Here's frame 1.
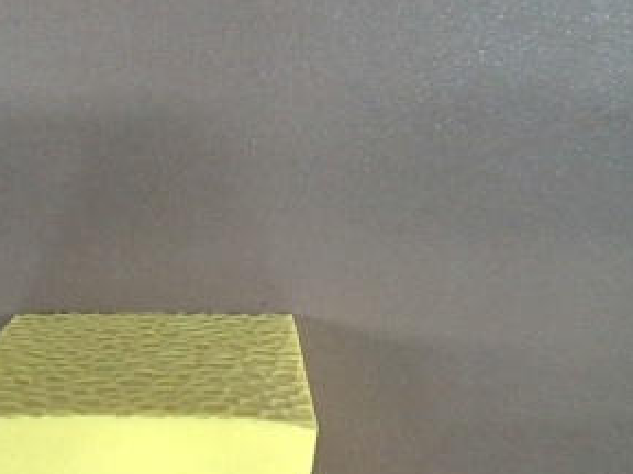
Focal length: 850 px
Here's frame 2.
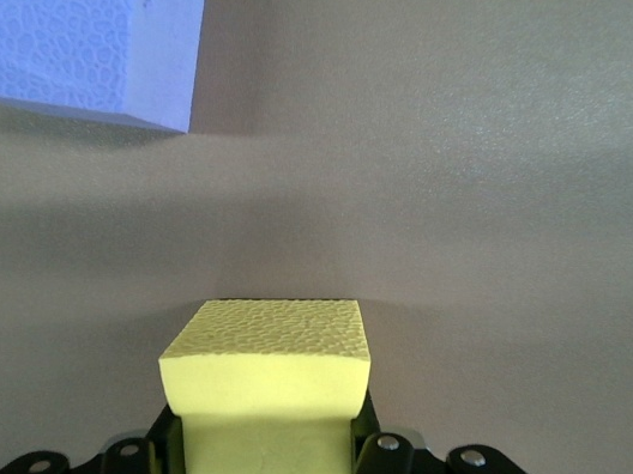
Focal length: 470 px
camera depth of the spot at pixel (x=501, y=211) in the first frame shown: 7.3 inches
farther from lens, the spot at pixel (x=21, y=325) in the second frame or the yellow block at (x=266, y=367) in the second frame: The spot at pixel (x=21, y=325) in the second frame
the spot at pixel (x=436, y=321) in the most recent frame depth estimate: 7.4 inches
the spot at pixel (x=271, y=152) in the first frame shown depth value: 7.1 inches
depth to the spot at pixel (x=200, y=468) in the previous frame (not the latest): 4.9 inches
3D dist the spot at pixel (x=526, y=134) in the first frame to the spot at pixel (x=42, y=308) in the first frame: 4.3 inches
